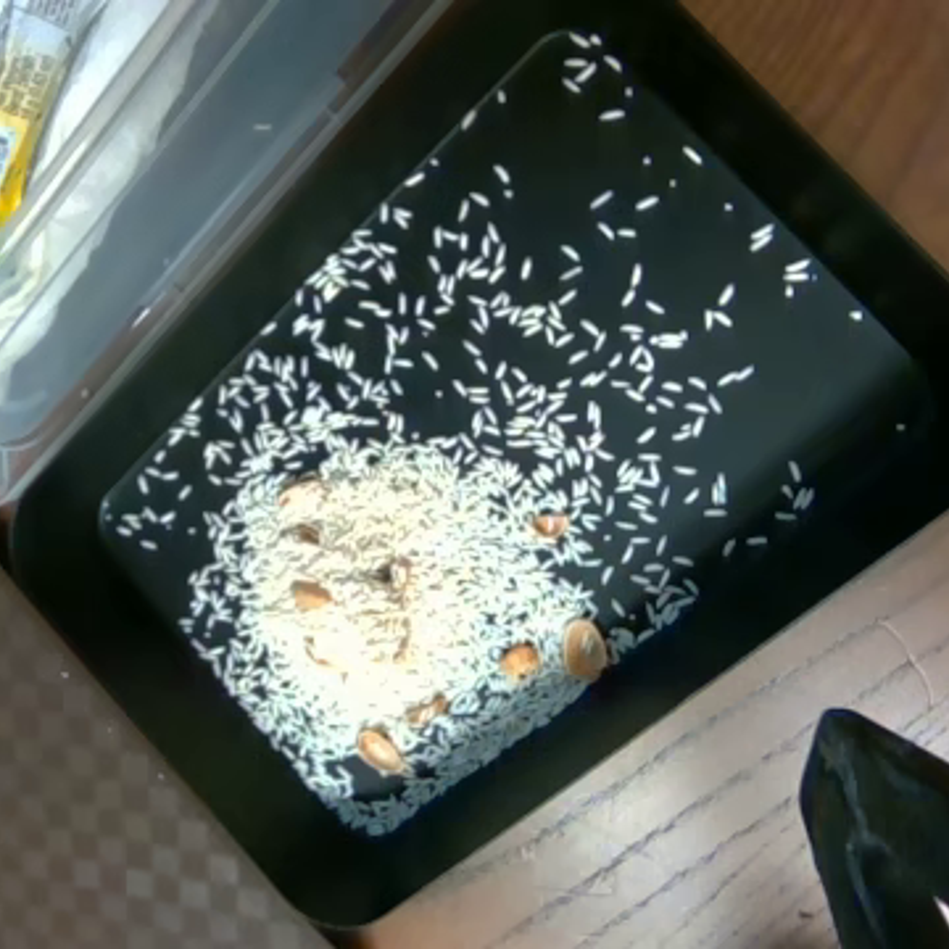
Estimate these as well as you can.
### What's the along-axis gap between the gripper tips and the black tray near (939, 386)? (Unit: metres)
Around 0.162 metres to go.

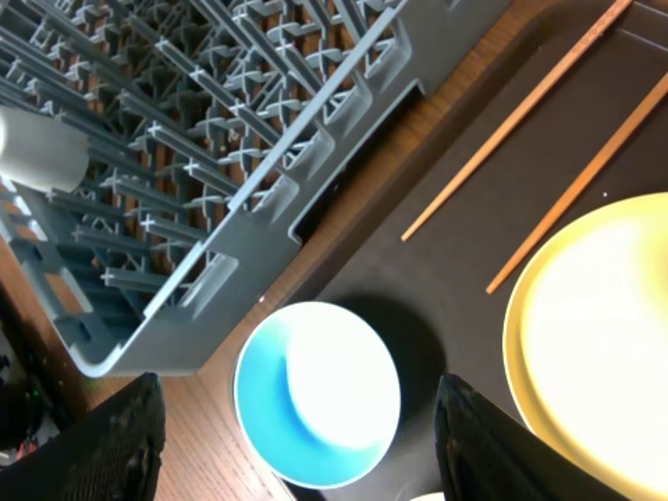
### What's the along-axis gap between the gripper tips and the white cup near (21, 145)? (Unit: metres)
Around 0.319 metres to go.

